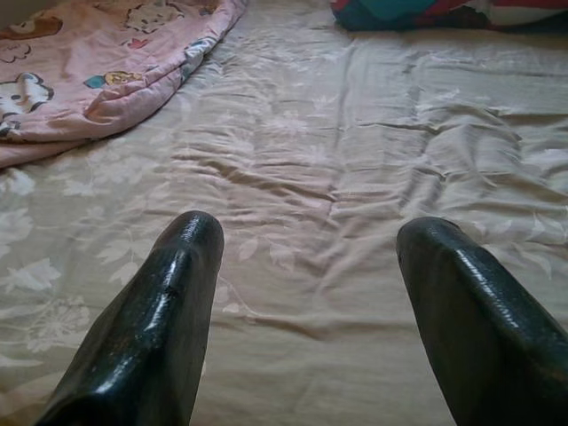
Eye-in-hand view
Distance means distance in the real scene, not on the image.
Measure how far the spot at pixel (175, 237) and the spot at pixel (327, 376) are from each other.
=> About 10.5 in
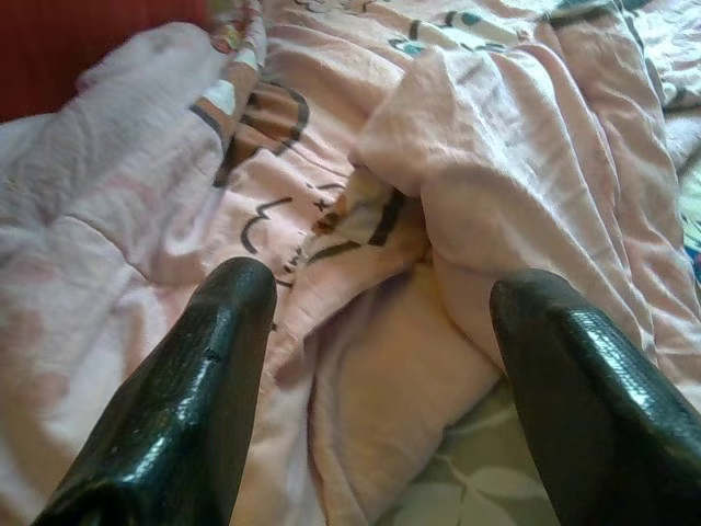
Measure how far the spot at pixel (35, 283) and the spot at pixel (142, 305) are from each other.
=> About 2.0 in
